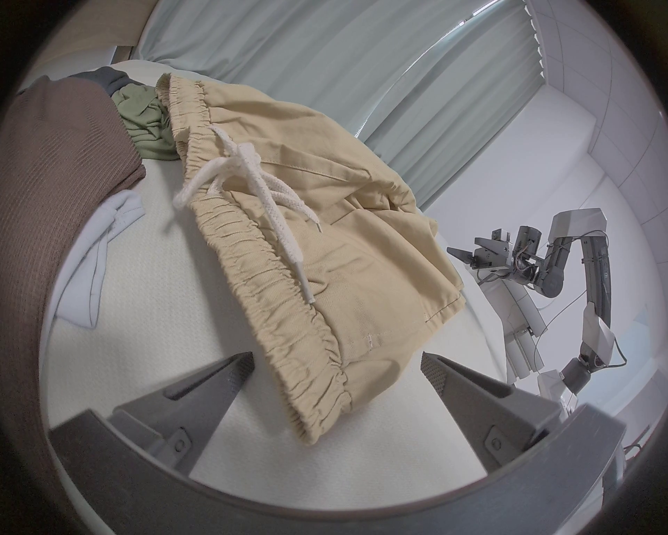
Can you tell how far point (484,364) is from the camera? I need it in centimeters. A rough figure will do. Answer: Around 24 centimeters.
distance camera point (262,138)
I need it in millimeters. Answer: Around 112 millimeters.
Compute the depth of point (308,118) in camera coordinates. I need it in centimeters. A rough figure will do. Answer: Around 13 centimeters.
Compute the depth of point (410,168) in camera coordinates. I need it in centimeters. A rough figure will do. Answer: Around 151 centimeters.
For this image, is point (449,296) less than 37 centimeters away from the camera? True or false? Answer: True.
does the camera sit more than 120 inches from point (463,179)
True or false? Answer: False.
